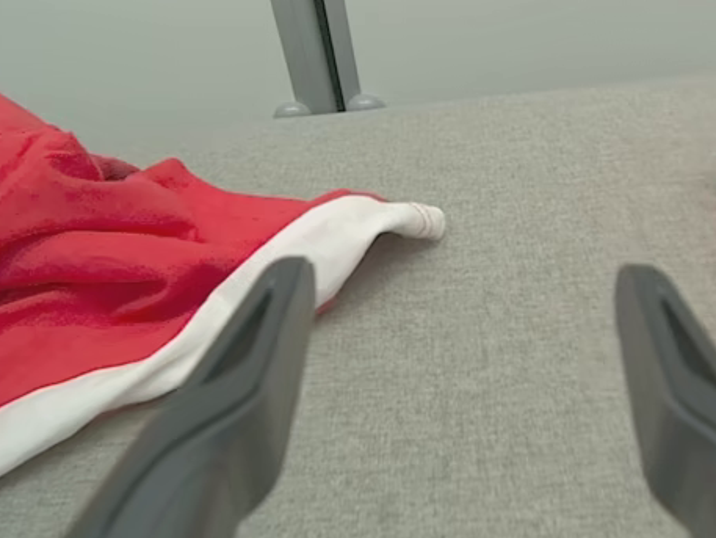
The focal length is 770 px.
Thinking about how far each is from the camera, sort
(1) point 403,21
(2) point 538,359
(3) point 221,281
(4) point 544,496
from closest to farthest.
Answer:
(4) point 544,496, (2) point 538,359, (3) point 221,281, (1) point 403,21

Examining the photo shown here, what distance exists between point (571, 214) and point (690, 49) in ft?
1.47

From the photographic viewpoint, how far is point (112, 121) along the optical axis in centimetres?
76.8

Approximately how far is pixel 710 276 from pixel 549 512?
11.1 cm

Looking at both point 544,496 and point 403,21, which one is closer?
point 544,496

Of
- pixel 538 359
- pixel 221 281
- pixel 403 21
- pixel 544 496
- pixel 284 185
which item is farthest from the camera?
pixel 403 21

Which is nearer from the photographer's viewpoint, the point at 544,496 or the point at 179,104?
the point at 544,496

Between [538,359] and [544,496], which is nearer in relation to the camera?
[544,496]

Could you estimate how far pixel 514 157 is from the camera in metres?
0.35

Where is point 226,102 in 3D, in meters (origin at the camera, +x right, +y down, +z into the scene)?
(-0.122, -0.159, 0.743)

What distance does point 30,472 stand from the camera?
0.789 feet

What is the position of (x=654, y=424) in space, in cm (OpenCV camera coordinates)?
(3.3, 1.7, 8.3)

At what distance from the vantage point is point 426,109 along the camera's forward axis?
422mm

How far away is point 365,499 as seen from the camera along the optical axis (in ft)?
0.69

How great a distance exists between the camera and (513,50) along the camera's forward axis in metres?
0.68

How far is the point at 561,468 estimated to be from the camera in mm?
206

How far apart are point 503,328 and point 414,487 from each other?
0.217 feet

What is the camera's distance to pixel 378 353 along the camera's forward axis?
0.829 ft

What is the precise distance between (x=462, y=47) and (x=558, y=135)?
1.136ft

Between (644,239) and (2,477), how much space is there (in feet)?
0.74

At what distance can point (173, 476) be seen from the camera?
0.08 metres

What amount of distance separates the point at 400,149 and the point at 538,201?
0.09 metres

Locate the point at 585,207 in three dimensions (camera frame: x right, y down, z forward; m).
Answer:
(0.092, -0.026, 0.302)
